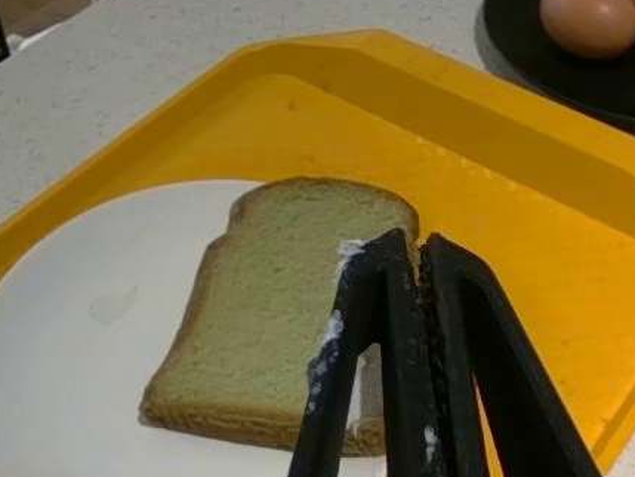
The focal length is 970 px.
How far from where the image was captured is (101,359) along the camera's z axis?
0.426 m

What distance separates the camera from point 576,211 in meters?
0.500

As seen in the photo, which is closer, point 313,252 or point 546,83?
point 313,252

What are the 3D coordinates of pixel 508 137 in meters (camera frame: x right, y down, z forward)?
(0.101, -0.053, 0.512)

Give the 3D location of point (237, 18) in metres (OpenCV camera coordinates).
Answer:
(-0.051, -0.139, 0.623)

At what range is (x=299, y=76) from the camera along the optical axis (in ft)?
1.890

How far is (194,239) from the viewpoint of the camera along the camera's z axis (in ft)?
1.538

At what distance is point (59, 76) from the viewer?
58.5 cm

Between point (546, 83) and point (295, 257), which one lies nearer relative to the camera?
point (295, 257)

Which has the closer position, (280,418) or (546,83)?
(280,418)

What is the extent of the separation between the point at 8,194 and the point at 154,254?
104 mm

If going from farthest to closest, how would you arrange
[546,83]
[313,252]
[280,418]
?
[546,83] > [313,252] > [280,418]

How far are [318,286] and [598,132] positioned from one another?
178 millimetres

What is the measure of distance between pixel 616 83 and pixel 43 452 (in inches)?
14.74

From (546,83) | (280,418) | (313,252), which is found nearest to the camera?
(280,418)

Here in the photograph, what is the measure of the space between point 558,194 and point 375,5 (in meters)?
0.200

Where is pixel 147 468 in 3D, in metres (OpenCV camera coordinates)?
(-0.070, 0.094, 0.386)

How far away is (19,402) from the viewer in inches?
16.01

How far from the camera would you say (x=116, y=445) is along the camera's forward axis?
1.295 feet

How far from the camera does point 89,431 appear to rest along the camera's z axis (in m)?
0.399

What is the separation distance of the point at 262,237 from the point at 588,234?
0.551 ft

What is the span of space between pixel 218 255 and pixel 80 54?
0.727 feet

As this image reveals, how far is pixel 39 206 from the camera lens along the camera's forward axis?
483mm
